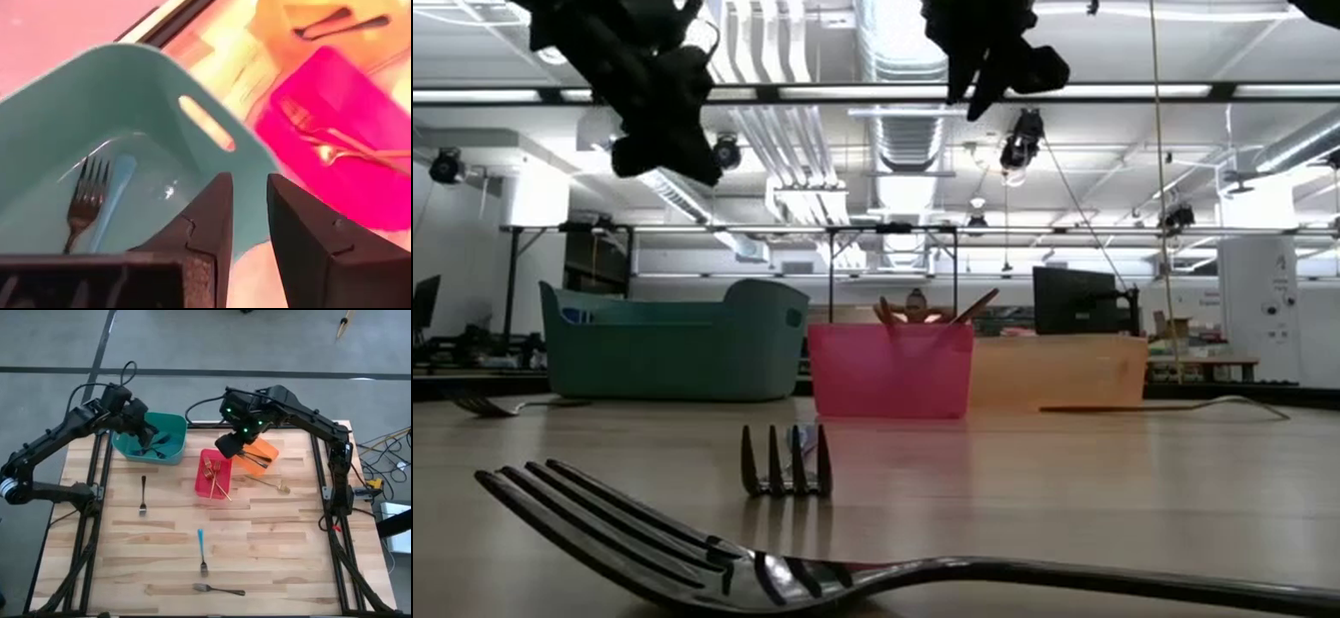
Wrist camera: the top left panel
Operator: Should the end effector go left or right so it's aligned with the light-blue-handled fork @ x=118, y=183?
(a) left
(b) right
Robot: (a) left
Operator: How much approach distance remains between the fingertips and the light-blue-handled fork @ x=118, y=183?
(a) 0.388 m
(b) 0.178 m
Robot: (b) 0.178 m
